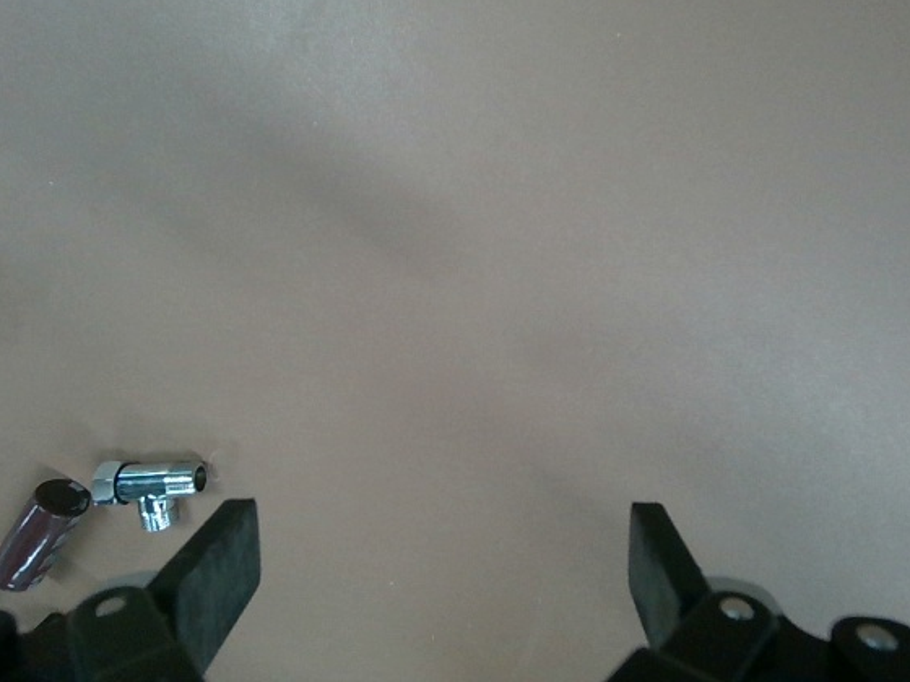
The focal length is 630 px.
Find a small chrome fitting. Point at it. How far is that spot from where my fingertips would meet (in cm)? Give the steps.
Where the fingertips would meet: pixel (443, 537), depth ≈ 16.4 cm
Small chrome fitting: pixel (155, 486), depth ≈ 35.2 cm
Forward = object depth - fingertip depth = 35.2 - 16.4 = 18.8 cm
Right of the fingertips ≈ -17.4 cm
Down from the fingertips ≈ 4.3 cm
Distance = √(forward² + right² + down²) = √(18.8² + (-17.4)² + 4.3²) = 26.0 cm
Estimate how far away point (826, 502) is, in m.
0.350
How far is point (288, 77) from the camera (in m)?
0.330
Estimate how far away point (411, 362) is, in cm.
35.1
